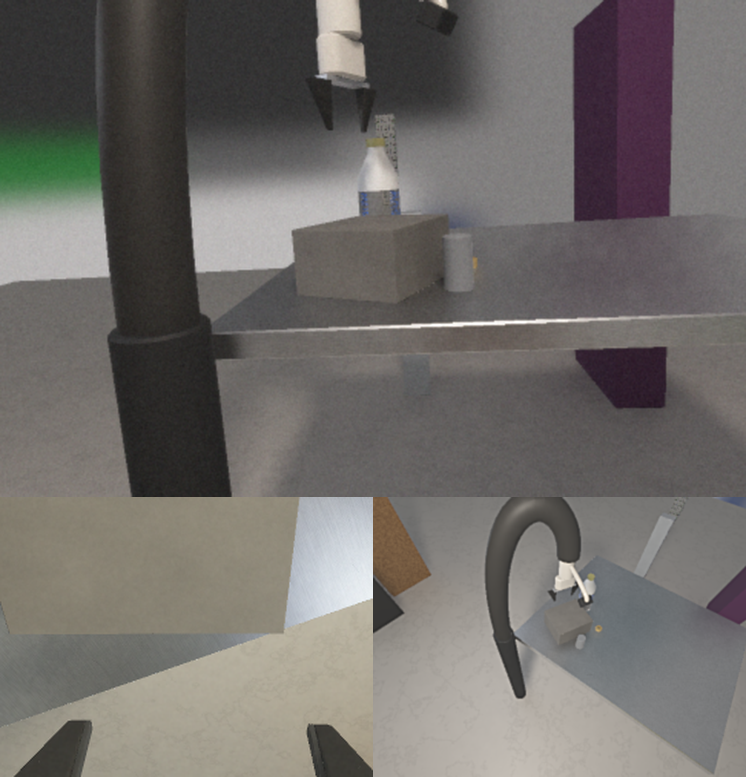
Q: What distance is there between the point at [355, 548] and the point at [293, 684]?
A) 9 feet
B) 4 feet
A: B)
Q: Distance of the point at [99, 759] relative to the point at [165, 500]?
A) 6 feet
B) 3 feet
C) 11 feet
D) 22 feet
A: A)
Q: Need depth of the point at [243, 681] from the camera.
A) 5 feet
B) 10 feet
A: A)
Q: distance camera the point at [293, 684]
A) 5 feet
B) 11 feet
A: A)
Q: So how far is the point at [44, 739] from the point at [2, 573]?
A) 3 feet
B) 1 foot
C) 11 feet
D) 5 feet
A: D)
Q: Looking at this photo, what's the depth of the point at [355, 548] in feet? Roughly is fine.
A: 1 foot
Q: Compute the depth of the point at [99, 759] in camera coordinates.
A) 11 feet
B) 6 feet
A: B)
